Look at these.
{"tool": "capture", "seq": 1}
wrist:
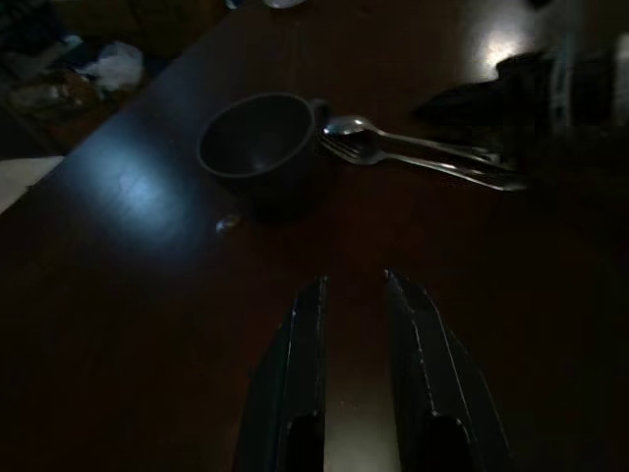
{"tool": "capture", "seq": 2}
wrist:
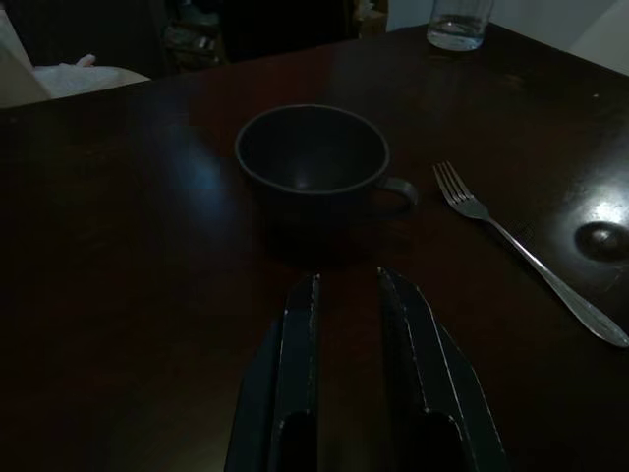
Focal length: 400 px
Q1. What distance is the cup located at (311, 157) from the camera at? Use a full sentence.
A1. The picture puts the cup located at (311, 157) at a depth of 292 mm.

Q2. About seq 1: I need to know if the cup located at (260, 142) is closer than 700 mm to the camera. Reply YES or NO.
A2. YES

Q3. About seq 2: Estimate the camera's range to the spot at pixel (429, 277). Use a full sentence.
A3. Judging by eye, the spot at pixel (429, 277) is 254 mm from the camera.

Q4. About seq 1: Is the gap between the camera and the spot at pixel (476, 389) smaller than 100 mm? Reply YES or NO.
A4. YES

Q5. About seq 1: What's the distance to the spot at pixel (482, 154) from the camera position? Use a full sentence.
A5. The z-distance from the camera to the spot at pixel (482, 154) is 317 mm.

